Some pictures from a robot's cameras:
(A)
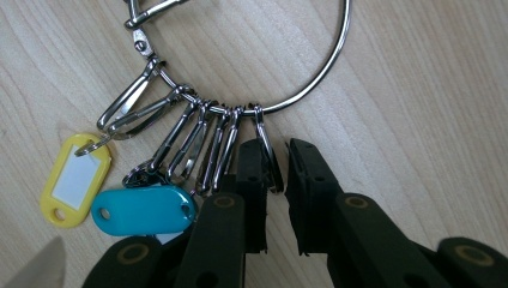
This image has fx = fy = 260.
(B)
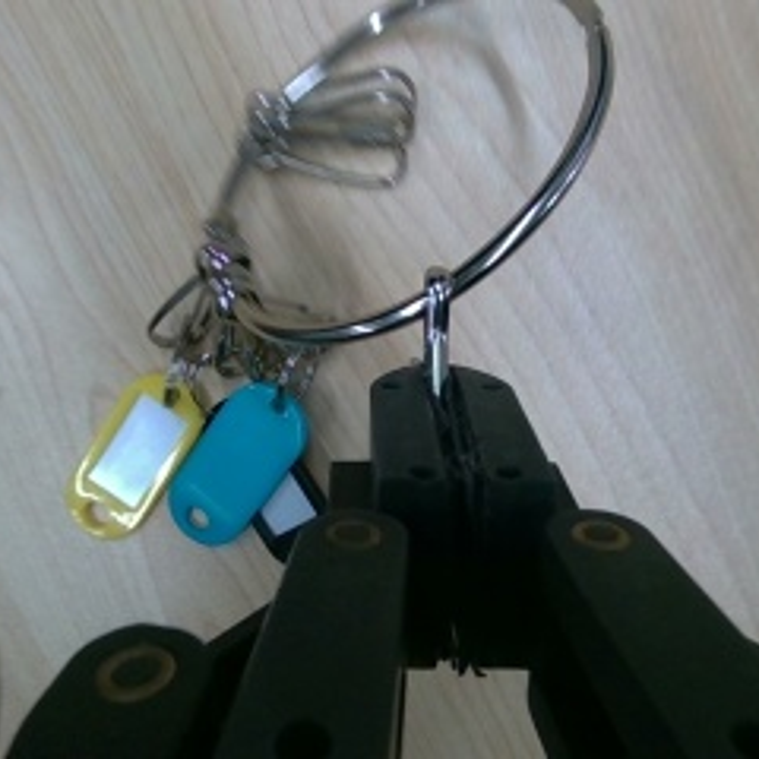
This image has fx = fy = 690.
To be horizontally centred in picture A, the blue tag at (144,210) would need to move right.
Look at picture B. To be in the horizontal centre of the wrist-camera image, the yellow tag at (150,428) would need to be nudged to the right.
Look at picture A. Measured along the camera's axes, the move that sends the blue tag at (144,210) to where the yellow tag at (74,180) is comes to 3.2 centimeters left, 1.2 centimeters up and 0.3 centimeters forward.
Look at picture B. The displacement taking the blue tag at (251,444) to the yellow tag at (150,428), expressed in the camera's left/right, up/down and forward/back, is 2.7 centimeters left, 0.3 centimeters up and 1.2 centimeters forward.
